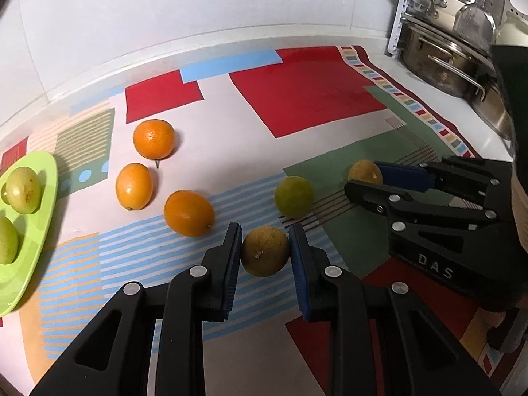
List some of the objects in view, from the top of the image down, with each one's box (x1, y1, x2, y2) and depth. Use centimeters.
1. orange fruit: [133, 119, 175, 161]; 17.2 cm
2. orange fruit: [115, 163, 153, 210]; 14.5 cm
3. green lime: [274, 176, 314, 218]; 14.6 cm
4. orange fruit: [164, 190, 215, 237]; 13.2 cm
5. yellow-green fruit: [241, 226, 290, 277]; 10.3 cm

